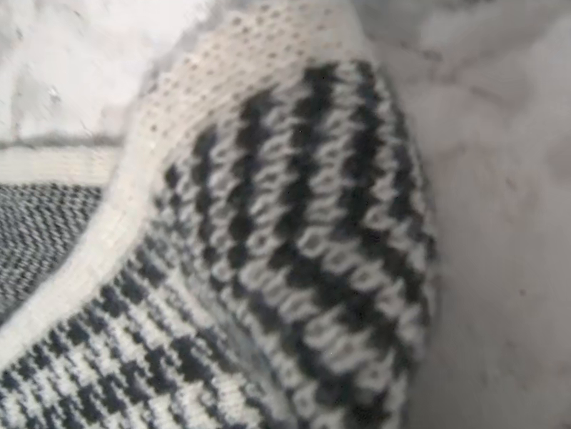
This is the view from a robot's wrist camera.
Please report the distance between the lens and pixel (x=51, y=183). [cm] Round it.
Approx. 24 centimetres.
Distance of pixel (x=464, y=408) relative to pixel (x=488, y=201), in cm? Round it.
Approx. 5 centimetres.
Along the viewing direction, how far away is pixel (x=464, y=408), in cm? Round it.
Approx. 13 centimetres.
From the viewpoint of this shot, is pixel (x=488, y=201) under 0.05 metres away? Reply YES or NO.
NO.
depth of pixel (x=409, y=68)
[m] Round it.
Approx. 0.12 metres.
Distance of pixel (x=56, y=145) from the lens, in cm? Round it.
Approx. 24 centimetres.
